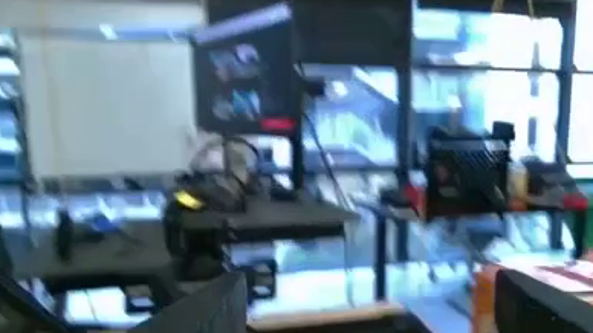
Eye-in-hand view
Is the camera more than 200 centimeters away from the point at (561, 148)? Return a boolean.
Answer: True
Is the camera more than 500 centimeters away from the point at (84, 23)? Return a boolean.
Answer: False
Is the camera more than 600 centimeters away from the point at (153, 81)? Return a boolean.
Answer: False
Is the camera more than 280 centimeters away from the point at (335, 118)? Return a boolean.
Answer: True
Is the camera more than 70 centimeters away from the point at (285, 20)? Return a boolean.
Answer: True
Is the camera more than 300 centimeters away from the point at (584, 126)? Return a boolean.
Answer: True
